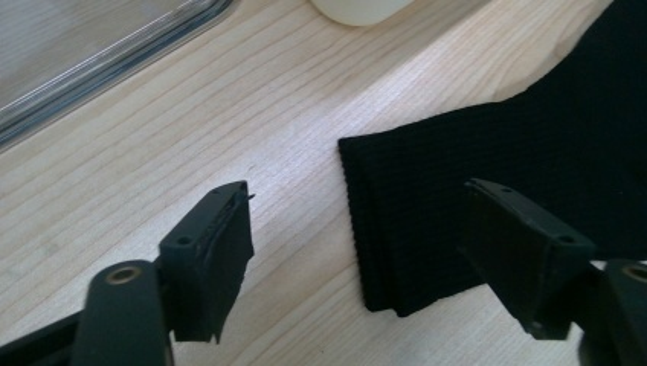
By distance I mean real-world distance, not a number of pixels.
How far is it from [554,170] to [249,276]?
0.486 feet

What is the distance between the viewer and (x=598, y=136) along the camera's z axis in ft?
0.529

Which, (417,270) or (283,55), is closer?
(417,270)

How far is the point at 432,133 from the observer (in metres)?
0.149

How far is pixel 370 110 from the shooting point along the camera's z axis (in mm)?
157

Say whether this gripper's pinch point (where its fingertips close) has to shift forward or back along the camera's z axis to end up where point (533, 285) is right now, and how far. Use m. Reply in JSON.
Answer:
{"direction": "back", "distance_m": 0.042}

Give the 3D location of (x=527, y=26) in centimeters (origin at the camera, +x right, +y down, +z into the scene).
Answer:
(10.8, -8.3, 17.4)

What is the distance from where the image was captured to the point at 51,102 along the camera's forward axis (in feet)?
0.477

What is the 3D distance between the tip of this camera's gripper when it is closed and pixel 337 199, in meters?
0.035

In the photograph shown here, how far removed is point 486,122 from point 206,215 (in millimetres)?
133

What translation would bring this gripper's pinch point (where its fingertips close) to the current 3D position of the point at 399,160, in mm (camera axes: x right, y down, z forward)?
(24, -17, 32)

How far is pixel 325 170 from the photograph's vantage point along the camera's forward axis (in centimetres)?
15.0

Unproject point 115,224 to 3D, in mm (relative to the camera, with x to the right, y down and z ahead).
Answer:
(-88, 17, 138)

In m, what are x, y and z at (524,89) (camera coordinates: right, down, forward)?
(0.101, -0.048, 0.167)

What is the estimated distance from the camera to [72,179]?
14.0cm

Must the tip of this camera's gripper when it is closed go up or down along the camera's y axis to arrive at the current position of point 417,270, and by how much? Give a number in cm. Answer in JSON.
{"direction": "down", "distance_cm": 2.9}

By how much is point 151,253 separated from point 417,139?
124mm

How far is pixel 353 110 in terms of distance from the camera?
15.6 centimetres

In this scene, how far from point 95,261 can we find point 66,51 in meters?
0.097

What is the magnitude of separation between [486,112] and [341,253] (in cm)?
9.5

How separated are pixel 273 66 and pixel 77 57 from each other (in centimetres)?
9.0

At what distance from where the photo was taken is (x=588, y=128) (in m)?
0.161

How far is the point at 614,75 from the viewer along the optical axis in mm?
169
